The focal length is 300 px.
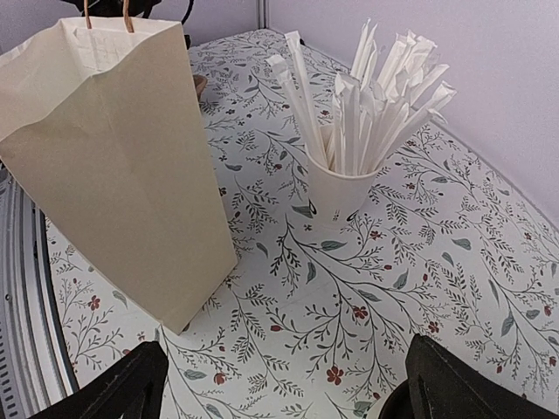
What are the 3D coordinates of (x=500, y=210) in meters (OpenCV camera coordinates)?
(0.355, 0.005, 0.390)

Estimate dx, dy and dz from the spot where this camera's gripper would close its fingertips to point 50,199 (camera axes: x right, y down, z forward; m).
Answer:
(-0.108, -0.056, 0.016)

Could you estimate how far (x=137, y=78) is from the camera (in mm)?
124

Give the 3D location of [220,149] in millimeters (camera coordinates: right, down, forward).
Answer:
(-97, -93, 465)

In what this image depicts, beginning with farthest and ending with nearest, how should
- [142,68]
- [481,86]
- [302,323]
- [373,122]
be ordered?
1. [481,86]
2. [302,323]
3. [373,122]
4. [142,68]

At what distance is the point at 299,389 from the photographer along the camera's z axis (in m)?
0.255

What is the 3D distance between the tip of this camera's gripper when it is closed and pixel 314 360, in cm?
21.1

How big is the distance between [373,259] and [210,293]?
195mm

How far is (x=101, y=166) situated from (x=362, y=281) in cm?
29.1

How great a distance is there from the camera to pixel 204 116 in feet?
1.718

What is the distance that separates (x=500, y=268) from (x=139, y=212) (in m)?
0.430

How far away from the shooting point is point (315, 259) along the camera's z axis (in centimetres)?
34.7

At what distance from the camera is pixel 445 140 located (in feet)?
1.610

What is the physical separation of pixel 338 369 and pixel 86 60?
390mm

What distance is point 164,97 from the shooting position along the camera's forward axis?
0.479ft

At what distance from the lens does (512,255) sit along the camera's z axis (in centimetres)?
34.0

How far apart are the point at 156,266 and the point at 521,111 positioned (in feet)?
1.859

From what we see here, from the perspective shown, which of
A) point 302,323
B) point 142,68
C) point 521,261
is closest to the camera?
point 142,68

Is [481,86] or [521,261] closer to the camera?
[521,261]

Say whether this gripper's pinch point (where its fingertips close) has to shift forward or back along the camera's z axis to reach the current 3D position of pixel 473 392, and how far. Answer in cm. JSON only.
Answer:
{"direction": "back", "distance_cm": 3.8}

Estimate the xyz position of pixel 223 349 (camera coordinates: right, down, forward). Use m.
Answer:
(-0.060, 0.147, 0.280)

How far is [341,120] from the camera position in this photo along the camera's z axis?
19.9 centimetres

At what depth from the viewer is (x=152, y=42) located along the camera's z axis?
0.120 meters

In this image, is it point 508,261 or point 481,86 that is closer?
point 508,261

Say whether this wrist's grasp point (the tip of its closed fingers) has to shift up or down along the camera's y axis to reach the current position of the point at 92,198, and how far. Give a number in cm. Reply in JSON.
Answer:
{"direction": "up", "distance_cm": 5.7}

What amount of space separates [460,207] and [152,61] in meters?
0.437
